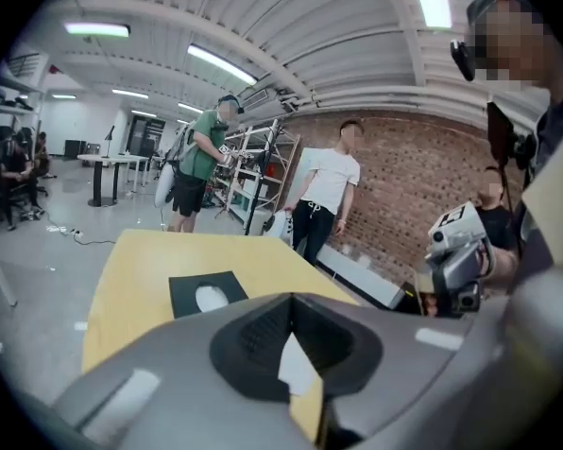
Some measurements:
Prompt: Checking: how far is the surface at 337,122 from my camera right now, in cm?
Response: 191.8 cm

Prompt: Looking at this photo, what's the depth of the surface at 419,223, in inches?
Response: 46.2 in

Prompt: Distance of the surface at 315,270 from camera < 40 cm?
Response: no

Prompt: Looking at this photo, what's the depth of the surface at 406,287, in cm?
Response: 121.1 cm

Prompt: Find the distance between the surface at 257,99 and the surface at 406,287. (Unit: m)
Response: 4.072 m

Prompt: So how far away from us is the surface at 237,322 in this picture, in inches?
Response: 2.8 in

